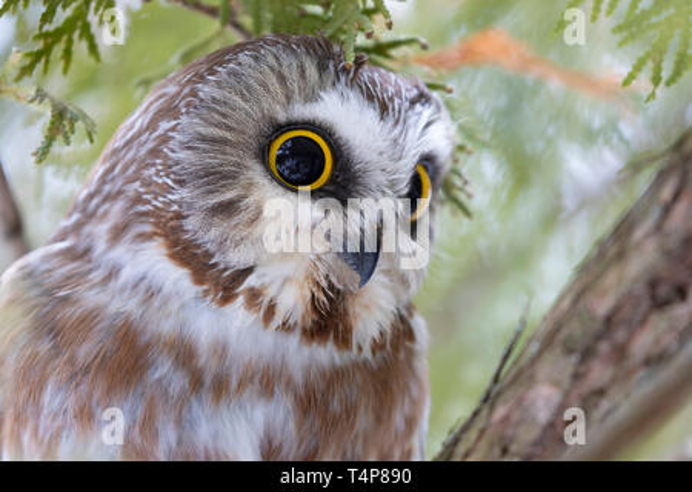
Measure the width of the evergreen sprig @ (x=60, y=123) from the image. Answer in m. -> roughly 0.012 m
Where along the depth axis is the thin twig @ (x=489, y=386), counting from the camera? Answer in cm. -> The camera is 21.1 cm from the thin twig @ (x=489, y=386).
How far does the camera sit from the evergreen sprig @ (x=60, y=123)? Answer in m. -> Depth: 0.202 m.
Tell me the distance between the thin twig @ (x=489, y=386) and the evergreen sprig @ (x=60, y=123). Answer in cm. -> Straight line: 10.0 cm.
